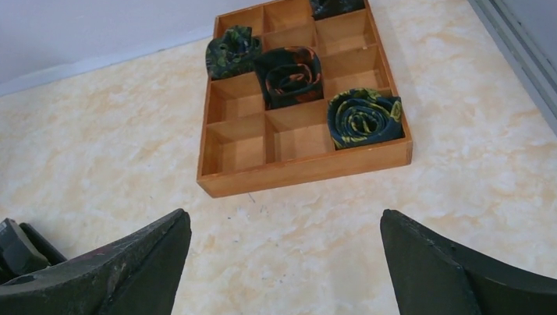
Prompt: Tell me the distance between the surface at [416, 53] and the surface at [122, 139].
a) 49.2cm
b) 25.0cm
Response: a)

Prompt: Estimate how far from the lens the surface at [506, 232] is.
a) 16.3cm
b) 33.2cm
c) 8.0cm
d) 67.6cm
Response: b)

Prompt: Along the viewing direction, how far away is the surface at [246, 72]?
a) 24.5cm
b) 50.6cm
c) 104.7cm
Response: b)

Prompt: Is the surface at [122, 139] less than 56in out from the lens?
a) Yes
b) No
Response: a)

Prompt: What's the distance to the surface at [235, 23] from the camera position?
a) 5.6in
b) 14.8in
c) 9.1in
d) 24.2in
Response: d)

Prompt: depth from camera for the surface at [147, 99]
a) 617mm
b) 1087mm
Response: a)

